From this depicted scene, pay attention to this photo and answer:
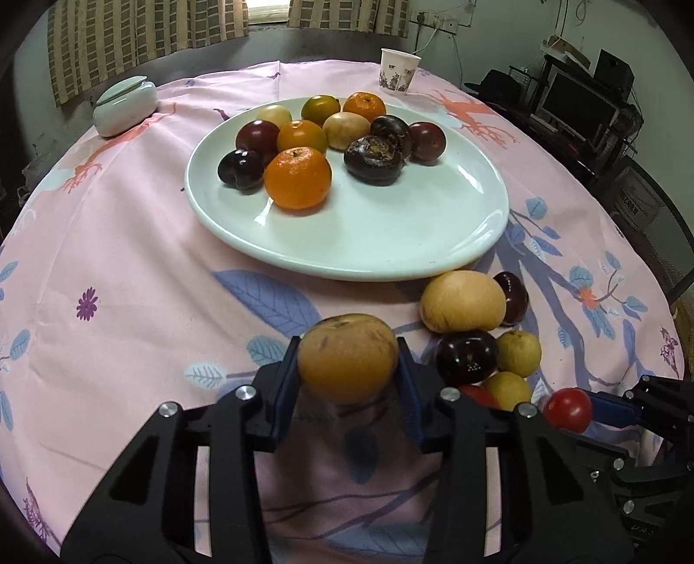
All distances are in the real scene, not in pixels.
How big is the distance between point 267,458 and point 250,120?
10.69 inches

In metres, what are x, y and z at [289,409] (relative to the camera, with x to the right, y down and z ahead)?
(-0.020, 0.047, 0.083)

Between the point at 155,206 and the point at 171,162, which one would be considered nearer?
the point at 155,206

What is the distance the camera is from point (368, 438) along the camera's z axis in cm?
10.2

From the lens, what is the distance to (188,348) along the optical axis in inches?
4.68

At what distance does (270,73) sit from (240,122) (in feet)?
1.15

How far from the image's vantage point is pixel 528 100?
1.02 metres

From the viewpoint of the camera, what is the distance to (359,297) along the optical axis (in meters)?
0.15

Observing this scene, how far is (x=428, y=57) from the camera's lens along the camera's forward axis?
0.88 metres

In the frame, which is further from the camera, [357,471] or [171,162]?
[171,162]

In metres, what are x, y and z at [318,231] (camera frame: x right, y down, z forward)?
(-0.018, -0.028, 0.168)

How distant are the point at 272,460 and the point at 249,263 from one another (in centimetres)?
11.3

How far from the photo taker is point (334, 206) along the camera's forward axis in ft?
0.61

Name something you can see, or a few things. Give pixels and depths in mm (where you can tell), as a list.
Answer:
- paper cup (398,70): 351 mm
- pale lidded jar (126,106)
- tan round fruit (347,357): 93 mm
- white plate (390,242): 169 mm

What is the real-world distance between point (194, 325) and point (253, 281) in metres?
0.04

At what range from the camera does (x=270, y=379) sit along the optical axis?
0.09m

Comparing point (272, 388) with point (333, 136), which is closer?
point (272, 388)

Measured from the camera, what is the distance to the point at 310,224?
0.561 ft
